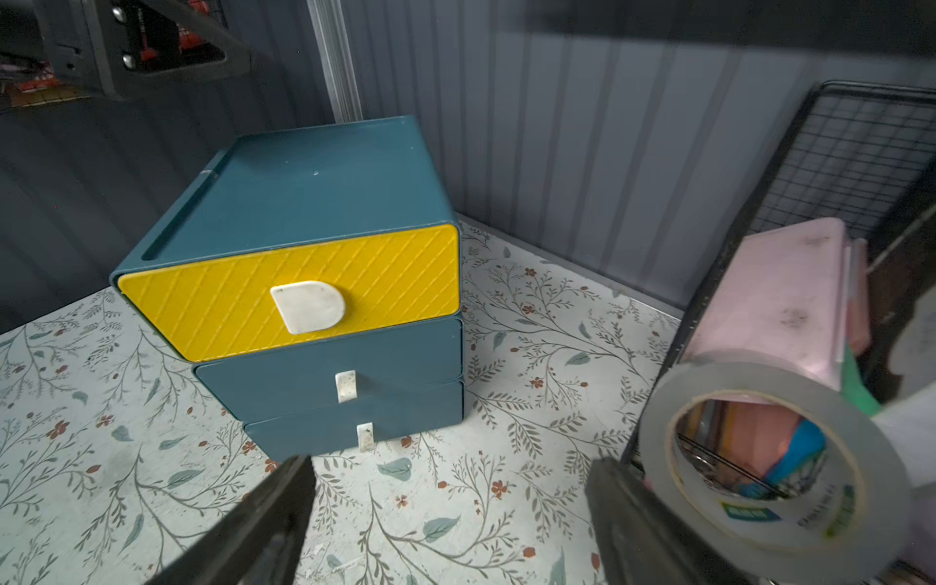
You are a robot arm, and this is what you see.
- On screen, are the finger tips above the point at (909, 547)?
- yes
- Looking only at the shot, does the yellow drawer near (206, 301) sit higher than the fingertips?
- yes
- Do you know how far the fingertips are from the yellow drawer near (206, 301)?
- about 176mm
